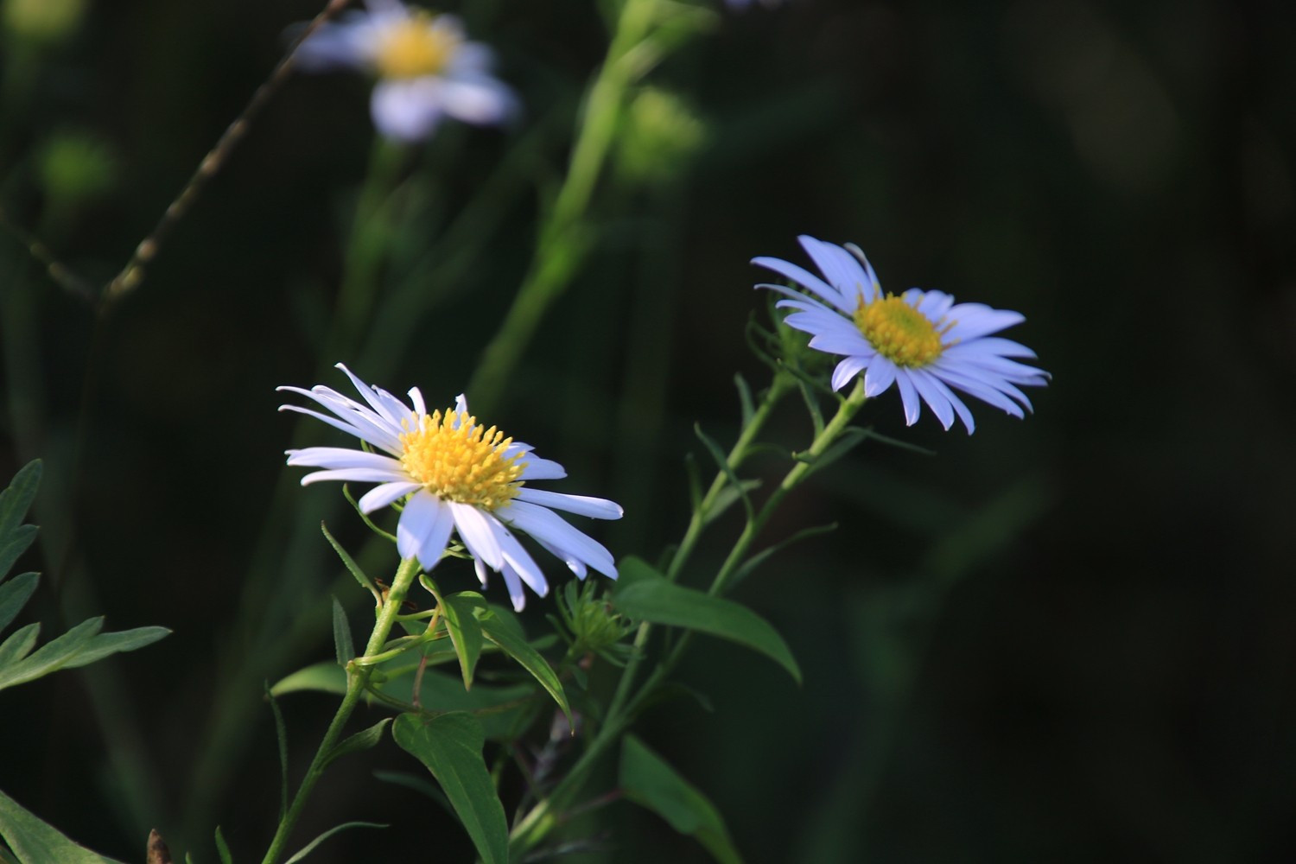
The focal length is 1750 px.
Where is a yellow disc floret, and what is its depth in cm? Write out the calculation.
Position in the image: (461, 460)
Endpoints: (402, 433), (521, 487)
Size in pixels = √((521 − 402)² + (487 − 433)²) = 131 px
Actual size ≈ 1.1 cm
Depth = focal length × actual size ÷ size in pixels = 1750 × 1.1 ÷ 131 = 14.7 cm
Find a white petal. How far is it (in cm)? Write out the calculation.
Position in the image: (557, 534)
Endpoints: (502, 506), (616, 566)
Size in pixels = √((616 − 502)² + (566 − 506)²) = 129 px
Actual size ≈ 1.0 cm
Depth = focal length × actual size ÷ size in pixels = 1750 × 1.0 ÷ 129 = 13.6 cm
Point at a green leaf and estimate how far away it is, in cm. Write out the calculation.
Position in the image: (696, 612)
Endpoints: (617, 579), (800, 669)
Size in pixels = √((800 − 617)² + (669 − 579)²) = 204 px
Actual size ≈ 1.6 cm
Depth = focal length × actual size ÷ size in pixels = 1750 × 1.6 ÷ 204 = 13.7 cm
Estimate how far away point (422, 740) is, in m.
0.13
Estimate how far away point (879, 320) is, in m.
0.16
